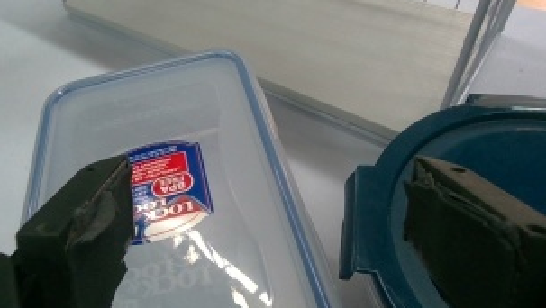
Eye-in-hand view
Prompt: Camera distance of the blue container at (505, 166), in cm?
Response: It's roughly 18.9 centimetres from the lens.

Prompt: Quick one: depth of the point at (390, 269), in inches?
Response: About 5.8 inches from the camera.

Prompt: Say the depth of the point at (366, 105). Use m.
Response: Around 0.279 metres.

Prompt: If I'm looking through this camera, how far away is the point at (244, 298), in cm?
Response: Estimated at 14.3 centimetres.

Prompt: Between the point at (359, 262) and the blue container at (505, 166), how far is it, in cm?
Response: It comes to 9.0 centimetres.

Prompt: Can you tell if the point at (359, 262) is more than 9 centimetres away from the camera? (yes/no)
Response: yes

